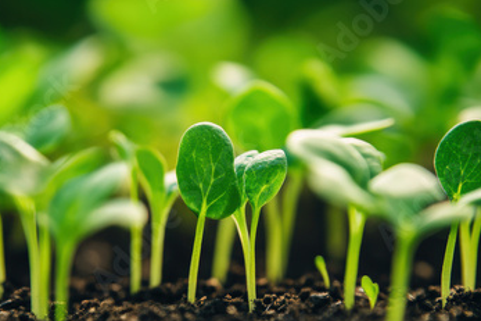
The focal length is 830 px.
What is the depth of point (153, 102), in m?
0.270
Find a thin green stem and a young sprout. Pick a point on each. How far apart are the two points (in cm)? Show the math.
Thin green stem: at (136, 241), depth ≈ 20.9 cm
Young sprout: at (262, 135), depth ≈ 20.5 cm
Difference in the image plane ≈ 4.1 cm
Depth difference = 20.9 − 20.5 = 0.4 cm
Straight-line distance = √(difference in the image plane² + depth difference²) = √(4.1² + 0.4²) = 4.1 cm
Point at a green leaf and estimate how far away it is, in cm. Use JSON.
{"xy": [208, 171], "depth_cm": 17.7}
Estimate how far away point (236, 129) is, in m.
0.207
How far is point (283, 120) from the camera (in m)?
0.203
